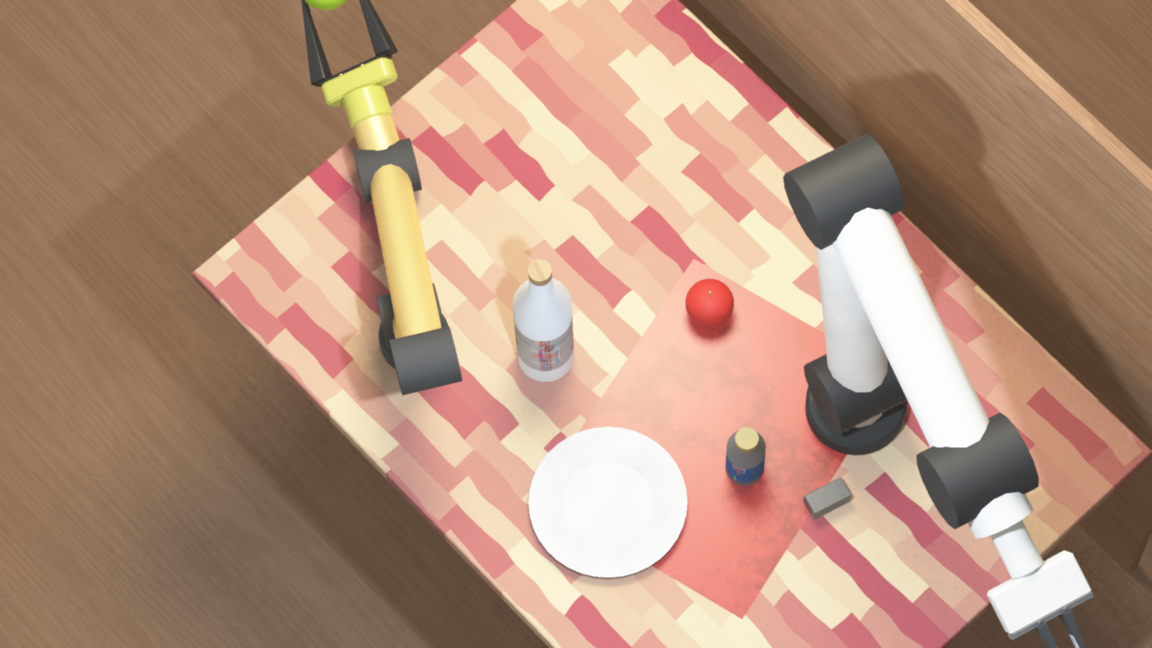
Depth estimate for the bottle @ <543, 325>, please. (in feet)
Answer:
roughly 15.8ft
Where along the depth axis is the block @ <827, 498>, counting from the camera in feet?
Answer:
roughly 16.0ft
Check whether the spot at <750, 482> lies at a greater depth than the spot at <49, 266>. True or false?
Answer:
false
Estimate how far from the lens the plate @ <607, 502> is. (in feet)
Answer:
roughly 16.1ft
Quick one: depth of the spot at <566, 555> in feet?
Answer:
roughly 16.0ft
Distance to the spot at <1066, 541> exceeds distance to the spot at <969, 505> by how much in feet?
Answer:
roughly 3.7ft
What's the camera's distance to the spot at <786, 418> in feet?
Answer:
roughly 16.3ft
